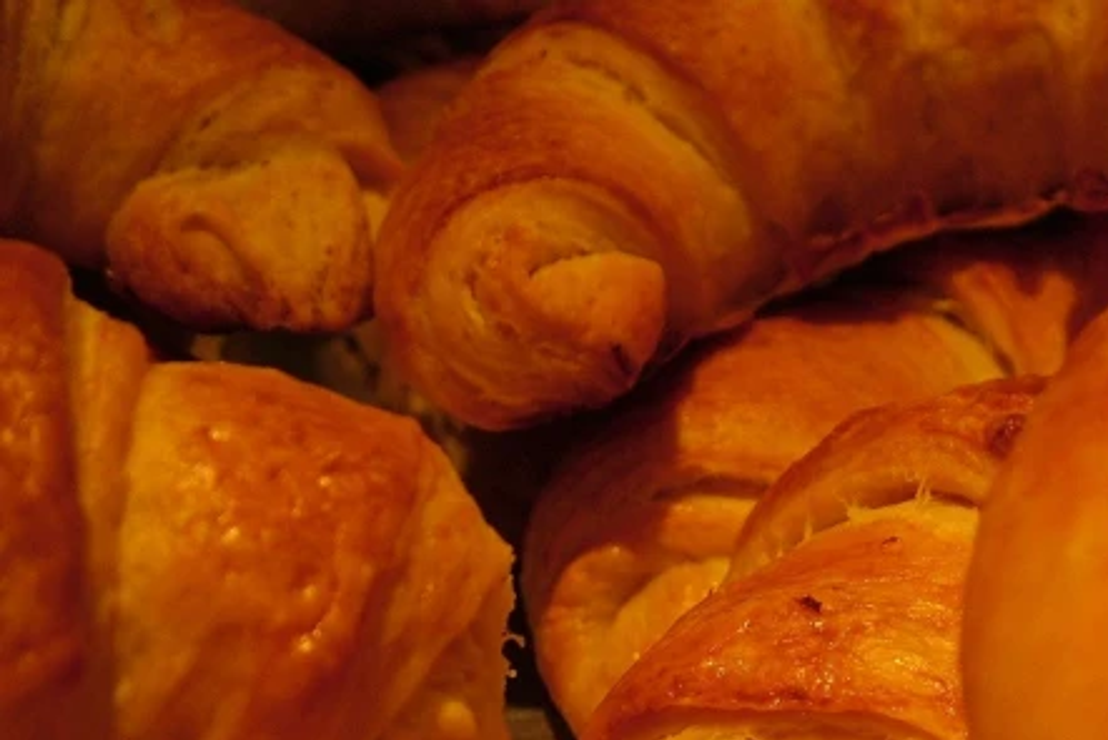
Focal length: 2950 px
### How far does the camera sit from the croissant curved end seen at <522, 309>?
~36.0 centimeters

